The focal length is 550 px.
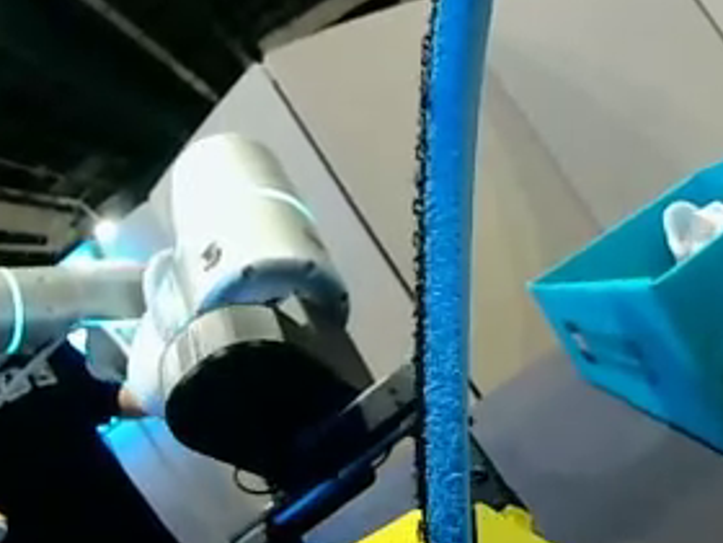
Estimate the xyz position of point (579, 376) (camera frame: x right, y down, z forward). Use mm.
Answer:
(282, 136, 659)

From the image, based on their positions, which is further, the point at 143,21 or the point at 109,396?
the point at 143,21

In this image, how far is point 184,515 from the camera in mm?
1895

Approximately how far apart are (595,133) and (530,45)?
408mm

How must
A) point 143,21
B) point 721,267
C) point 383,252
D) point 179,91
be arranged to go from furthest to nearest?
point 179,91, point 143,21, point 383,252, point 721,267

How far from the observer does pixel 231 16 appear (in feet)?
16.560

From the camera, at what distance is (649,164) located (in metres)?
1.727

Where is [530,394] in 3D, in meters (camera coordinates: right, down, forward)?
(0.237, 0.174, 0.730)

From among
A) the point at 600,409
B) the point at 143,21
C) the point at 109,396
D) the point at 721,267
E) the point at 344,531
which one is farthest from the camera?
the point at 143,21

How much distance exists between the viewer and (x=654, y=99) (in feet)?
5.470

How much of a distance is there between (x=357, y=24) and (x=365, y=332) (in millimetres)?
1083

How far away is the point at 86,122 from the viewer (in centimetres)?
517.0

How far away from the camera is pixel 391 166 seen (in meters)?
1.735

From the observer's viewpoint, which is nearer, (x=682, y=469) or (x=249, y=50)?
(x=682, y=469)

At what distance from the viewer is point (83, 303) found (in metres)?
0.625

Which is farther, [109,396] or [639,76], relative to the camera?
[639,76]

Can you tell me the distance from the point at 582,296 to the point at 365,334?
131.0 cm

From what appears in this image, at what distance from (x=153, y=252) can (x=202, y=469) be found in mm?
870

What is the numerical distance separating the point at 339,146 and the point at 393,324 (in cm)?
58.8

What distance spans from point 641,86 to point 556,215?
579mm

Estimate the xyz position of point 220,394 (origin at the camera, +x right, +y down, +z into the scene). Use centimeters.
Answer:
(-5.9, 4.9, 21.5)

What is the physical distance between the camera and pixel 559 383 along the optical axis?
2.248 ft

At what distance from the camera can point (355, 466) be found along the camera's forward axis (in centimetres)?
23.5
